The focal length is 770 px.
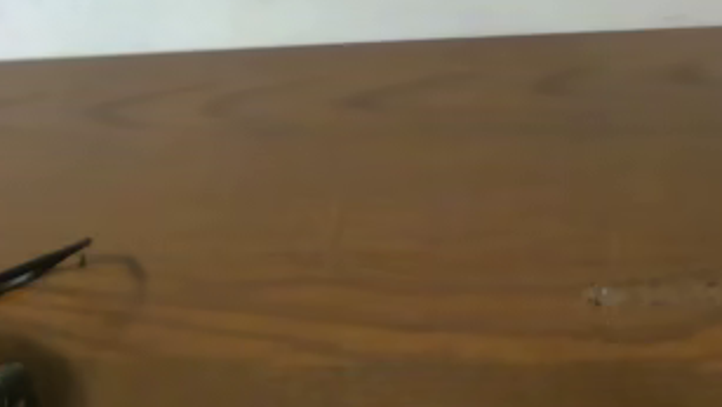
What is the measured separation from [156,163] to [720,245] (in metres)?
0.344

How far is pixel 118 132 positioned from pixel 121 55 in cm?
13.2

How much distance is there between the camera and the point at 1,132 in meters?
0.579

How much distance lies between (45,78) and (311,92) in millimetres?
246

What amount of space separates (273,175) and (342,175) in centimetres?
4.3

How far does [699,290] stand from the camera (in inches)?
13.30

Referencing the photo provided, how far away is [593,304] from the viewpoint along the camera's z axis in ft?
1.121

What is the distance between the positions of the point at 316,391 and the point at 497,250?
0.385ft

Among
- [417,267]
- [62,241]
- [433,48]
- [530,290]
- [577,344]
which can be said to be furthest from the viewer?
[433,48]

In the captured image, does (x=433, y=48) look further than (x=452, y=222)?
Yes

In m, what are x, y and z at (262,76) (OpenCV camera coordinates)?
(-0.076, -0.099, 0.595)

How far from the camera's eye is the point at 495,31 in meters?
0.574

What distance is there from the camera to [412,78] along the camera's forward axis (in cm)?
55.5

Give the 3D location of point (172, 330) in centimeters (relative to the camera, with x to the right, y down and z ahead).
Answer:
(-8.8, 6.0, 37.2)

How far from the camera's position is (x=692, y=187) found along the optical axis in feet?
1.312

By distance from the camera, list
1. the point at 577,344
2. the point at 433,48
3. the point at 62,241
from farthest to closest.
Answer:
the point at 433,48 > the point at 62,241 > the point at 577,344

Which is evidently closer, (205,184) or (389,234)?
(389,234)

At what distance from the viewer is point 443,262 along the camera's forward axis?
15.07 inches

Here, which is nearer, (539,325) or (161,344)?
(539,325)

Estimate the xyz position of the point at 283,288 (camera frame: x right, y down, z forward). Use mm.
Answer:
(-38, 41, 385)

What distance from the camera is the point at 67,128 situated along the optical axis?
0.570 m

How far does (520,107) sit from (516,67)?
6.1 centimetres

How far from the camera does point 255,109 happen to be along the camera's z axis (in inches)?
21.72
